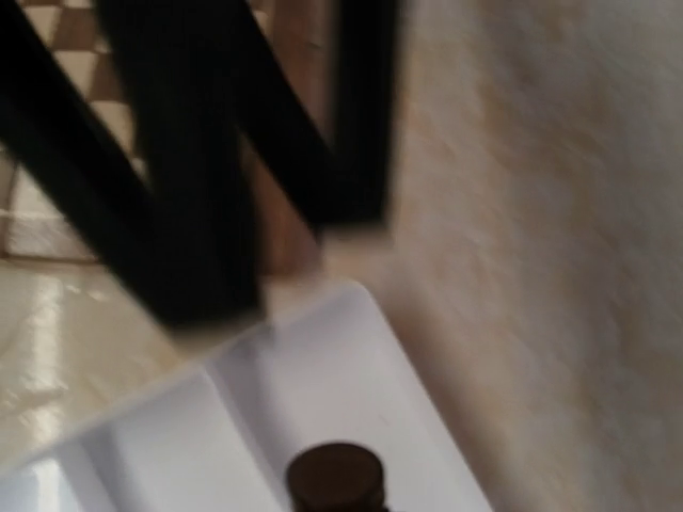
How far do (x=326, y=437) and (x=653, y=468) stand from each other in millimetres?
183

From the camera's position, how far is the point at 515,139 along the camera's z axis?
0.301 meters

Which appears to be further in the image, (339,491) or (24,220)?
(24,220)

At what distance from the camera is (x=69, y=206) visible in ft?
0.224

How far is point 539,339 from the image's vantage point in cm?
27.6

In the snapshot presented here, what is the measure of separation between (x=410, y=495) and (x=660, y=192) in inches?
9.00

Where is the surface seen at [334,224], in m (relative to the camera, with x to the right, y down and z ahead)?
(0.000, -0.006, 0.106)

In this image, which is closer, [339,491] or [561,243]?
[339,491]

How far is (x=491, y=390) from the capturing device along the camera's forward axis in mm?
269

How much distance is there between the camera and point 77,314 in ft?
0.871

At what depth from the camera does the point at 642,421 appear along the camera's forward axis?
269 millimetres

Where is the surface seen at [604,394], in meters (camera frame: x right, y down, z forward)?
(0.145, 0.074, 0.272)

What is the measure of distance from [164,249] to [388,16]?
55mm

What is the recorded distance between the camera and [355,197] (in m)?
0.102

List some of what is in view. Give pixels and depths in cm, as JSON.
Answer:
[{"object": "tray", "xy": [363, 373], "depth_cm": 26.5}]

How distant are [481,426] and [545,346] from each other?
5.5 cm

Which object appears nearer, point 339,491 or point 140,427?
point 339,491

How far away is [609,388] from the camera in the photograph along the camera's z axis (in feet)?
0.894
